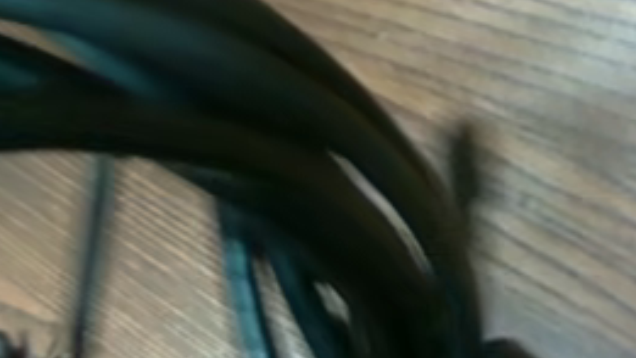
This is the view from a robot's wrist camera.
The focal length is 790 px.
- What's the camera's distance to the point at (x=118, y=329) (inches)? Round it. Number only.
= 14
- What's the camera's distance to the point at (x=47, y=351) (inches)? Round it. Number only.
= 15
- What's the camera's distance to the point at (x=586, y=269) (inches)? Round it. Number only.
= 11
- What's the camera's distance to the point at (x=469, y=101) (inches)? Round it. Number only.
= 11
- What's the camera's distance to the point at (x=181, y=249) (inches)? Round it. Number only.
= 13
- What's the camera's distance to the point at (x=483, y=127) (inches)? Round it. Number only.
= 11
